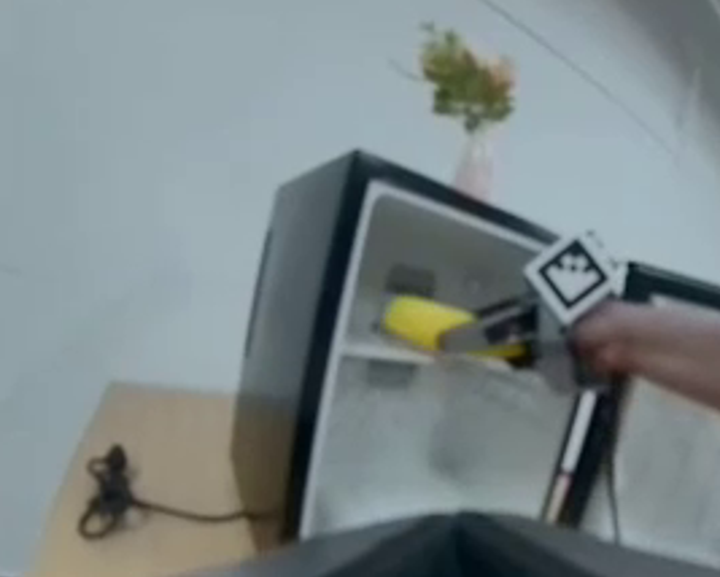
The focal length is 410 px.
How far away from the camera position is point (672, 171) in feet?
5.742

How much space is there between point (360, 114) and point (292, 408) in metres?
0.954

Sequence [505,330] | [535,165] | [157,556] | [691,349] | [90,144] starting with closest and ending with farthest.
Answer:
[691,349], [505,330], [157,556], [90,144], [535,165]

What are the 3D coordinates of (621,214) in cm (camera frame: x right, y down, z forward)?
(117.4, -35.9, 159.6)

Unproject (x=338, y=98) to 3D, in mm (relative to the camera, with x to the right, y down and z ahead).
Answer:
(-72, -524, 1089)

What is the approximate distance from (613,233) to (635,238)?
189mm

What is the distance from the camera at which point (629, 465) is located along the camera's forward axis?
0.455m

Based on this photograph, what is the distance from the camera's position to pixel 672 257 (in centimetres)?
181.3

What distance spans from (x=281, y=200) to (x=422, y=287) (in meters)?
0.248

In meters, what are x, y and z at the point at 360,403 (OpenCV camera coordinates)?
(-0.003, 0.176, 0.616)

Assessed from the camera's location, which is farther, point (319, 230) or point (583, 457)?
point (583, 457)

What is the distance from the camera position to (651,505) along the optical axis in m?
0.441

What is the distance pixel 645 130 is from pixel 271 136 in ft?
5.762

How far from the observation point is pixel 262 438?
47.5 cm

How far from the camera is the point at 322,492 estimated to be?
1.857ft

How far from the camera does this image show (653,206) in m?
1.702

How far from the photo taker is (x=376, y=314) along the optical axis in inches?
24.06

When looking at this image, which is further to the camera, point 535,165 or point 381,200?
point 535,165

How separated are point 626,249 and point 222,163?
170.4 centimetres

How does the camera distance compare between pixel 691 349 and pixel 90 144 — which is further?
pixel 90 144

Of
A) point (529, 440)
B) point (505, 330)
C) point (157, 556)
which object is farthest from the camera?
point (529, 440)

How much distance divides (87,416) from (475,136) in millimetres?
1076

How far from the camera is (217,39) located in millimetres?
956
